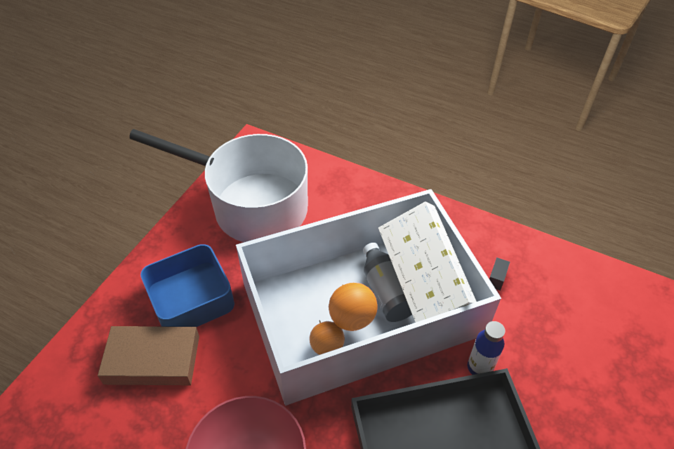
### Report the depth value at the pot @ 250,182. (Unit: centimeters)
Around 133.7 cm.

### Report the depth value at the bin @ 188,287. (Unit: centimeters)
Around 116.6 cm.

### Report the depth value at the box @ 149,356. (Unit: centimeters)
Around 104.1 cm.

### Report the depth value at the block @ 499,273. (Unit: centimeters)
Around 115.7 cm.

### Report the depth value at the spot at 260,308. (Unit: centimeters)
Around 100.3 cm.

### Report the depth value at the spot at 448,421. (Unit: centimeters)
Around 100.5 cm.

